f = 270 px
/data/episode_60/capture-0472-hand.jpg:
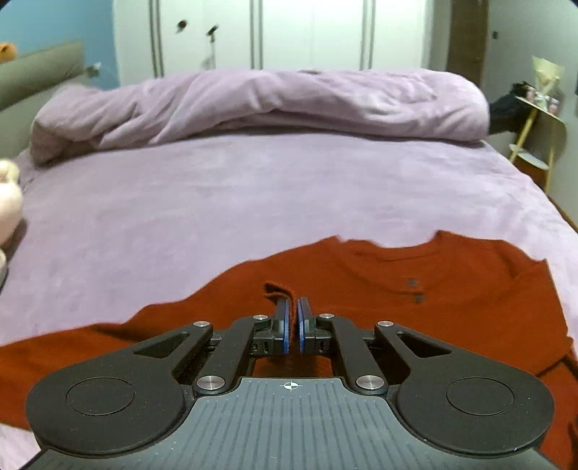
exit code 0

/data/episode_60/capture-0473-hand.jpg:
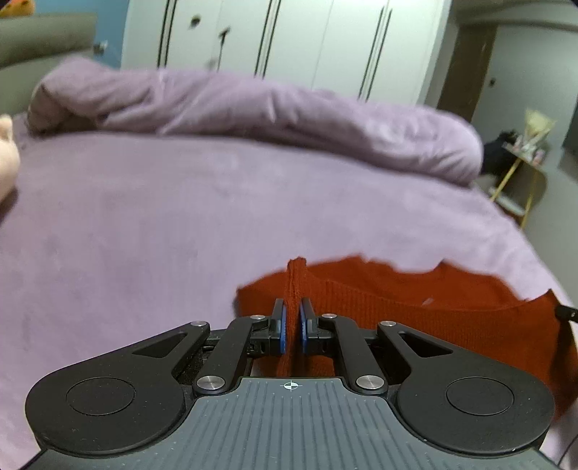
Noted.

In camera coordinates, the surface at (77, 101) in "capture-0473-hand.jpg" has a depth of 0.525 m.
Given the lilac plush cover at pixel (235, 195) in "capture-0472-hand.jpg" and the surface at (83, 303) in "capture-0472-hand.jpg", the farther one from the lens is the lilac plush cover at pixel (235, 195) in "capture-0472-hand.jpg".
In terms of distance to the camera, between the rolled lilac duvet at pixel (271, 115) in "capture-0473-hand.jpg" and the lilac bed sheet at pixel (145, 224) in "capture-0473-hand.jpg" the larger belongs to the rolled lilac duvet.
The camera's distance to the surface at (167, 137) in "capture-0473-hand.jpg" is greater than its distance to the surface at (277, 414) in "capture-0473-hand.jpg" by 0.597 m.
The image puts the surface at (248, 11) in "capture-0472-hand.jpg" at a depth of 1.373 m.
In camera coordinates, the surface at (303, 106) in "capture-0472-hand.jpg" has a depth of 0.637 m.
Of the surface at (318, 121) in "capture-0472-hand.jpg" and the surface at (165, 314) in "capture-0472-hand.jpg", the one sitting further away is the surface at (318, 121) in "capture-0472-hand.jpg".
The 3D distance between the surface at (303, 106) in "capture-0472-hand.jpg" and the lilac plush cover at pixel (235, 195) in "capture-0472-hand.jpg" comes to 0.352 m.
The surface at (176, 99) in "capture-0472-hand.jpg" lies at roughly 0.652 m from the camera.
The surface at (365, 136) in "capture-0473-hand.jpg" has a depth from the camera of 0.676 m.
